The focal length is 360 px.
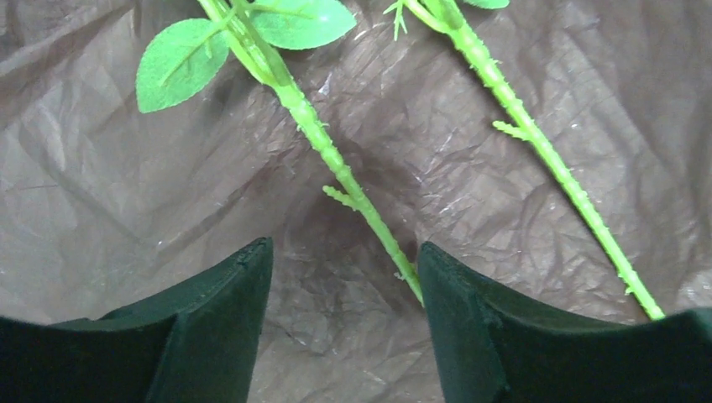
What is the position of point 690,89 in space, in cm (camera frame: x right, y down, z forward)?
(13.5, -4.6, 14.2)

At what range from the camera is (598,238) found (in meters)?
0.157

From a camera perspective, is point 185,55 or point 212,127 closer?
point 185,55

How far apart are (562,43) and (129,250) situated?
0.204m

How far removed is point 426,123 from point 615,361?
0.116m

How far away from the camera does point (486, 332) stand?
7.7cm

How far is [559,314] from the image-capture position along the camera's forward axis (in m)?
0.076

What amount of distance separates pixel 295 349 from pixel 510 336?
130 mm

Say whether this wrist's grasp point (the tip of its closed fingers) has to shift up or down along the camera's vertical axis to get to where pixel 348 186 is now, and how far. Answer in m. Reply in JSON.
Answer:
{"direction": "up", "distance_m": 0.025}

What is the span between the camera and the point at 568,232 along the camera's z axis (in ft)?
0.516

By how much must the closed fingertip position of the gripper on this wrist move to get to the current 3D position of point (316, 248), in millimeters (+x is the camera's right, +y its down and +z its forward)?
(-12, 2, 13)

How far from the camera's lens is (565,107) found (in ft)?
0.478

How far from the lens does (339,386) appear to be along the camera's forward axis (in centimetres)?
17.8

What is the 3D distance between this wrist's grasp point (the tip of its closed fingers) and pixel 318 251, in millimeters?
18

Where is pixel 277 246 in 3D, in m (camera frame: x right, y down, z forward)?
(-0.032, 0.019, 0.163)

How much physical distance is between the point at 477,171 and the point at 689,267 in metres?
0.105

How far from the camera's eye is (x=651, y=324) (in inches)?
1.56

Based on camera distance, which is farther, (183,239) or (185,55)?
(183,239)

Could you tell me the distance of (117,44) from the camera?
5.69 inches

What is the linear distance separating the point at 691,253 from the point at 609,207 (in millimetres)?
43

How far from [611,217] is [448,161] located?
0.075 m

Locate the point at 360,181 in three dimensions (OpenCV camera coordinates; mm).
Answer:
(5, -10, 155)

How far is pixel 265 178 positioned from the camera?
15.6 cm

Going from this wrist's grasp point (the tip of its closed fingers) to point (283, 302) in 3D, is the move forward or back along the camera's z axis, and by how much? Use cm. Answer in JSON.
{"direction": "forward", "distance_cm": 2.0}

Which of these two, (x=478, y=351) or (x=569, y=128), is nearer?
(x=478, y=351)
